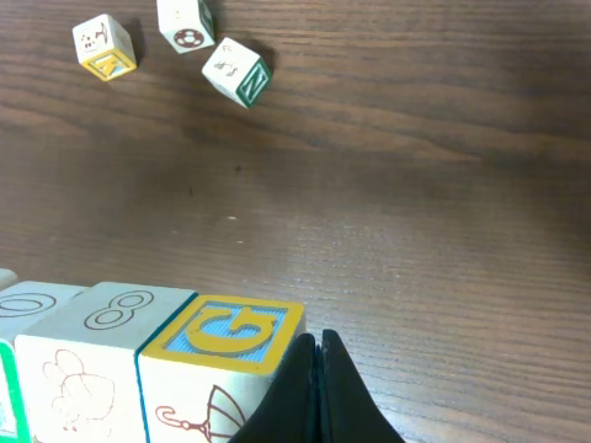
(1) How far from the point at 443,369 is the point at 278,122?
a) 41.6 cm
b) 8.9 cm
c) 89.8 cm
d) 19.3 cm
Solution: d)
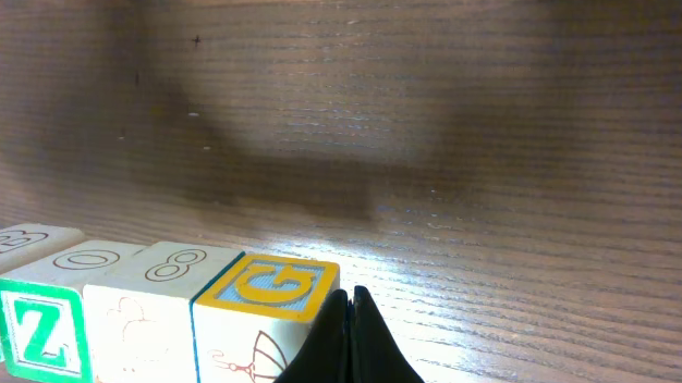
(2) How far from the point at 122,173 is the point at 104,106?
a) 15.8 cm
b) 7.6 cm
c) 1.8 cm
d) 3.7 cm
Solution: d)
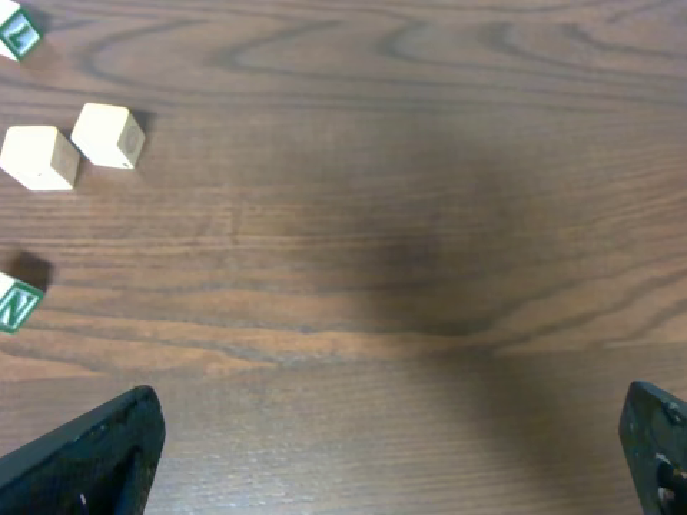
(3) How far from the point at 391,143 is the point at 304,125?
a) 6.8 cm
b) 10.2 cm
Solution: a)
